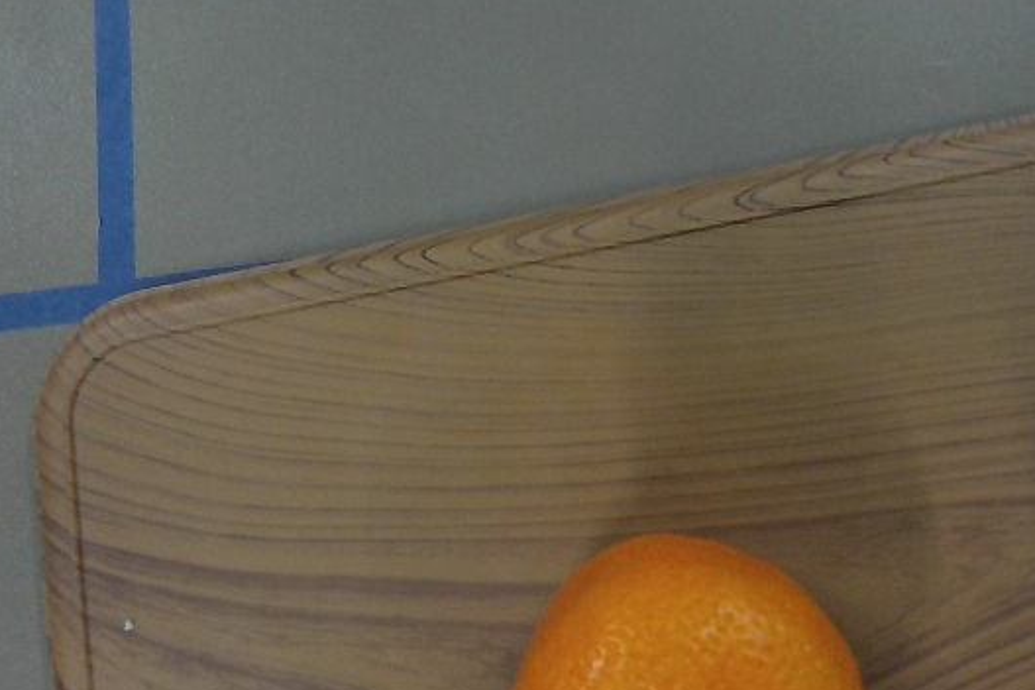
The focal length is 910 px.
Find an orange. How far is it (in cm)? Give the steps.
Position in the image: (672, 618)
Edges: (543, 618), (827, 618)
Apparent span = 827 - 543 = 284 px
True span ≈ 5.6 cm
Distance = focal length * true span / apparent span = 910 * 5.6 / 284 = 17.9 cm
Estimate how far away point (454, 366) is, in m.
0.228
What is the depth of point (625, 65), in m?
0.256
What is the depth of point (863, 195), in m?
0.234
